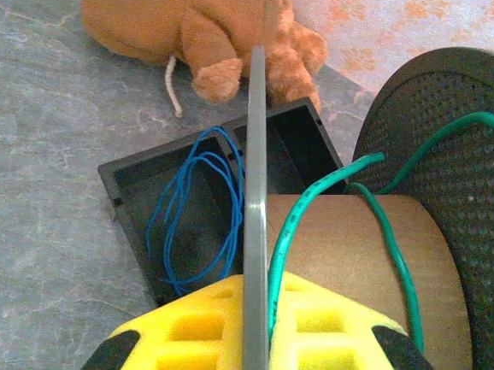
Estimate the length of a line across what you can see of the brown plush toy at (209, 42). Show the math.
Actual size ≈ 29.9 cm
Edge pixels: (85, 27), (325, 57)
Size in the image = √((325 - 85)² + (57 - 27)²) = 242 px
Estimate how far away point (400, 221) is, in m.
0.14
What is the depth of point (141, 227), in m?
0.35
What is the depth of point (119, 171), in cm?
28.9
